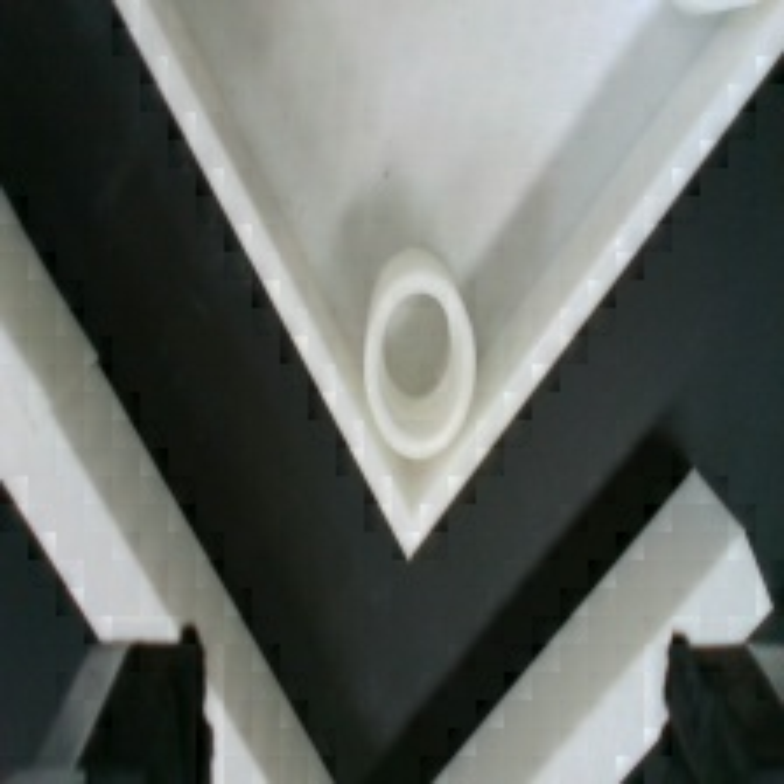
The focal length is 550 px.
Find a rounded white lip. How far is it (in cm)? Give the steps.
Location: (418, 428)
Opposite edges: (365, 353), (474, 353)
Size in the image = 474 - 365 = 109 px
Actual size ≈ 3.7 cm
Depth = focal length · actual size / size in the image = 550 · 3.7 / 109 = 18.7 cm
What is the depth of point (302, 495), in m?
0.220
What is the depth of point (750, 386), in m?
0.228
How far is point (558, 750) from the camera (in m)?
0.212
